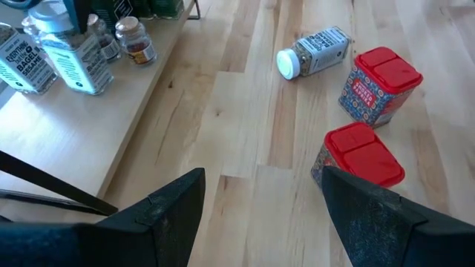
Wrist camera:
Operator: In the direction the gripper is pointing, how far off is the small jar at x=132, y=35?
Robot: approximately 9.5in
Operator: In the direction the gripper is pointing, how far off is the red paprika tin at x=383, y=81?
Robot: approximately 6.7in
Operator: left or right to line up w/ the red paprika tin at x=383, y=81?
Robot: right
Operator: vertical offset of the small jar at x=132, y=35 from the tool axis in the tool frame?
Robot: up: 2.8in
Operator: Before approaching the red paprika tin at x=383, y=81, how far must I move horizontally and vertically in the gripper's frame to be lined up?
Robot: right: 5.8in and up: 0.9in
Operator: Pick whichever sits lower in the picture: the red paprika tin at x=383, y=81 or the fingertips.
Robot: the fingertips
